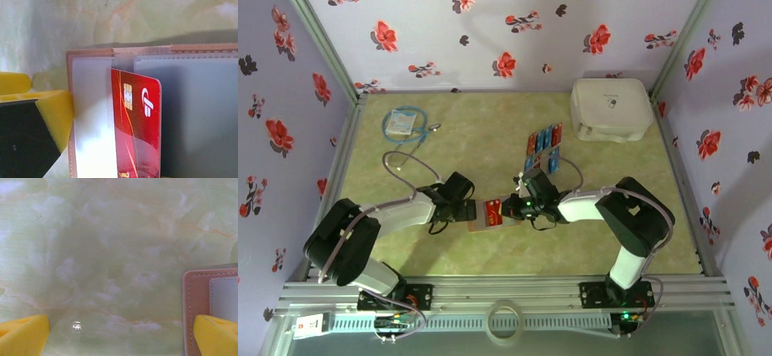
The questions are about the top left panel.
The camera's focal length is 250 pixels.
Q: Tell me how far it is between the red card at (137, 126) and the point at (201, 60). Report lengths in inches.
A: 1.6 in
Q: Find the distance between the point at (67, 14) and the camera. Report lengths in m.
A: 0.174 m
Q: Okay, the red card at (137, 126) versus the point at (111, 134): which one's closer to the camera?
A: the red card at (137, 126)
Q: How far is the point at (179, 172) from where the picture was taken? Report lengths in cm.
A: 10.0 cm
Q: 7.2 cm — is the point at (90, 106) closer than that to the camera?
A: no
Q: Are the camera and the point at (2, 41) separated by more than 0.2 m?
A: yes
